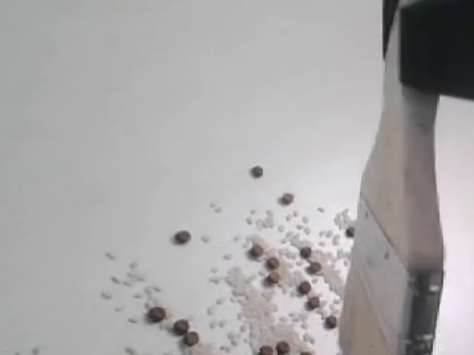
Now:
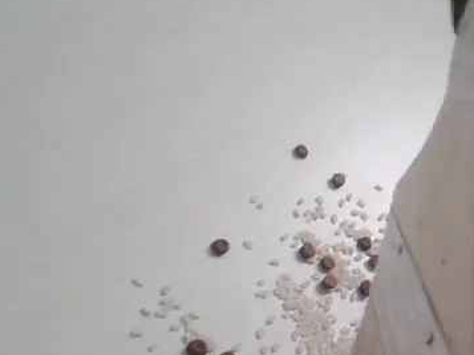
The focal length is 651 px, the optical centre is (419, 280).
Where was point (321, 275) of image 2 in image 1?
[267, 272]
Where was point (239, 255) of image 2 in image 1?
[198, 246]
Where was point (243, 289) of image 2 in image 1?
[199, 273]
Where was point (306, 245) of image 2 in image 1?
[256, 246]
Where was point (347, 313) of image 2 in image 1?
[287, 305]
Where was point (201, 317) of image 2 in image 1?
[162, 290]
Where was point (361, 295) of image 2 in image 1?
[301, 293]
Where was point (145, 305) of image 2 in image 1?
[116, 274]
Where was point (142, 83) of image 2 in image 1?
[126, 98]
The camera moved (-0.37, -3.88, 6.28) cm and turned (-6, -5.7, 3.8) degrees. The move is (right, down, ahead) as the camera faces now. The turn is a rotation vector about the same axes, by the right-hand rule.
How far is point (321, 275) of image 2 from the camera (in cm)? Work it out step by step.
Match in image 1: (267, 272)
Lens distortion: small
Without the rotation = (267, 272) rotated by (6, 5.7, -3.8) degrees = (331, 212)
Disparity in y = 212 - 275 = -63 px
Pixels from centre = 212 - 280 = -68 px
Depth = (focal length * move down - pixels from centre * move ahead) / disparity = (651 * (-3.88) - (-68) * 6.28) / (-63) = (-2525.88 - (-427.04)) / (-63) = -2098.84 / (-63) = 33.3 cm
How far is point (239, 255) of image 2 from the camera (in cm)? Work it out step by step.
Match in image 1: (198, 246)
Lens distortion: small
Without the rotation = (198, 246) rotated by (6, 5.7, -3.8) degrees = (262, 191)
Disparity in y = 191 - 255 = -64 px
Pixels from centre = 191 - 280 = -89 px
Depth = (focal length * move down - pixels from centre * move ahead) / disparity = (651 * (-3.88) - (-89) * 6.28) / (-64) = (-2525.88 - (-558.92)) / (-64) = -1966.96 / (-64) = 30.7 cm
